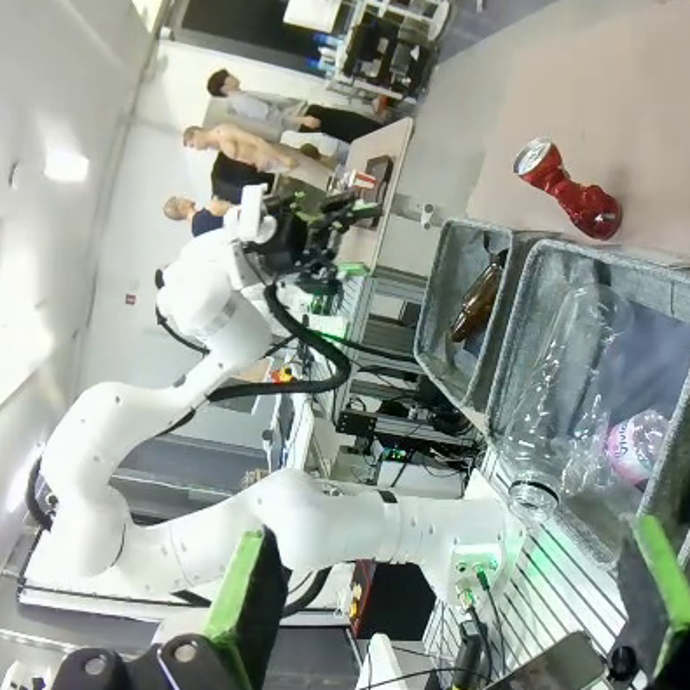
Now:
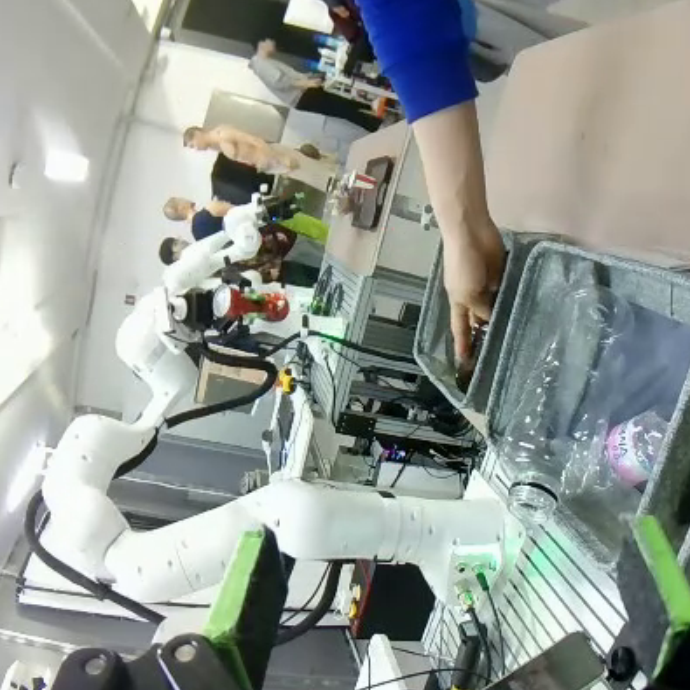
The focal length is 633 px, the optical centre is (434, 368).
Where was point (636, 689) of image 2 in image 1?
[637, 688]
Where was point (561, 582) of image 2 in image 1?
[562, 581]
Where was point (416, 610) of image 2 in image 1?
[417, 609]
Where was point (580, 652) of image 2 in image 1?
[581, 651]
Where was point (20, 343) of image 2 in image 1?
[20, 343]
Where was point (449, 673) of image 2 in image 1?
[450, 672]
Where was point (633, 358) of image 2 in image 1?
[633, 357]
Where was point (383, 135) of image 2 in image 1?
[383, 134]
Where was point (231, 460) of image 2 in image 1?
[232, 459]
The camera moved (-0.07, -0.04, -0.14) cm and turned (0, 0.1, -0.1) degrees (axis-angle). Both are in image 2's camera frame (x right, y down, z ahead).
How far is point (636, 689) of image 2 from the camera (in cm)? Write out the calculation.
In image 1: (637, 688)
Lens distortion: too large to triangulate
Depth by eye ≈ 66.8 cm
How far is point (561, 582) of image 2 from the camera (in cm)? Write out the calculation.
In image 1: (562, 581)
Lens distortion: too large to triangulate
Depth by eye ≈ 84.7 cm
